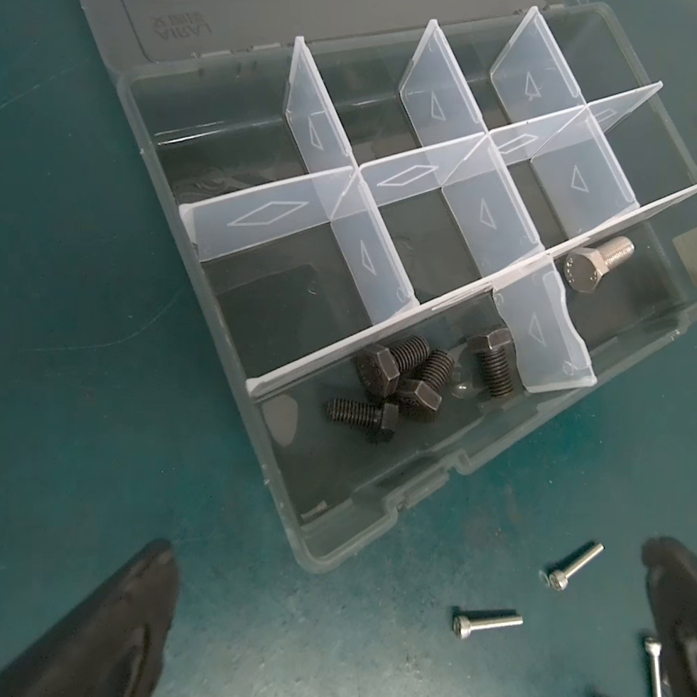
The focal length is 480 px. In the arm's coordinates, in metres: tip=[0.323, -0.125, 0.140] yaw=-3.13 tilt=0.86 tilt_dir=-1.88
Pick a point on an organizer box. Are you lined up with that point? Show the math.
Organizer box: pixel (340, 487)
Going straight down, the gripper lands at: (317, 532)
Gap right in the image ≈ 0.016 m
Gap up in the image ≈ 0.015 m
Image right, in the arm's axes = (cos(yaw), sin(yaw)) = (cos(-3.13), sin(-3.13)) = (-1.000, -0.012)
Image up, in the arm's axes = (-sin(yaw), cos(yaw)) = (0.012, -1.000)
Move = gap right · image right + gap up · image up = 0.016 · (-1.000, -0.012) + 0.015 · (0.012, -1.000) = (-0.016, -0.015) m
Target = tip + move = (0.323, -0.125) + (-0.016, -0.015) = (0.307, -0.140) m
Length of the move = √((-0.016)² + (-0.015)²) = 0.022 m
Lined up (within 0.02 m)? 0.022 ≥ 0.02, so no
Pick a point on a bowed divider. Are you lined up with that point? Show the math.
Bowed divider: pixel (541, 332)
Going straight down, the gripper lands at: (317, 532)
Gap right in the image ≈ 0.107 m
Gap up in the image ≈ 0.084 m
Image right, in the arm's axes = (cos(yaw), sin(yaw)) = (cos(-3.13), sin(-3.13)) = (-1.000, -0.012)
Image up, in the arm's axes = (-sin(yaw), cos(yaw)) = (0.012, -1.000)
Move = gap right · image right + gap up · image up = 0.107 · (-1.000, -0.012) + 0.084 · (0.012, -1.000) = (-0.106, -0.085) m
Target = tip + move = (0.323, -0.125) + (-0.106, -0.085) = (0.217, -0.210) m
Length of the move = √((-0.106)² + (-0.085)²) = 0.136 m
Lined up (within 0.02 m)? 0.136 ≥ 0.02, so no
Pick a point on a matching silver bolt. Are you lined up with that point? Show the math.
Matching silver bolt: pixel (596, 263)
Going straight down, the gripper lands at: (317, 532)
Gap right in the image ≈ 0.157 m
Gap up in the image ≈ 0.129 m
Image right, in the arm's axes = (cos(yaw), sin(yaw)) = (cos(-3.13), sin(-3.13)) = (-1.000, -0.012)
Image up, in the arm's axes = (-sin(yaw), cos(yaw)) = (0.012, -1.000)
Move = gap right · image right + gap up · image up = 0.157 · (-1.000, -0.012) + 0.129 · (0.012, -1.000) = (-0.155, -0.131) m
Target = tip + move = (0.323, -0.125) + (-0.155, -0.131) = (0.168, -0.256) m
Length of the move = √((-0.155)² + (-0.131)²) = 0.203 m
Lined up (within 0.02 m)? 0.203 ≥ 0.02, so no
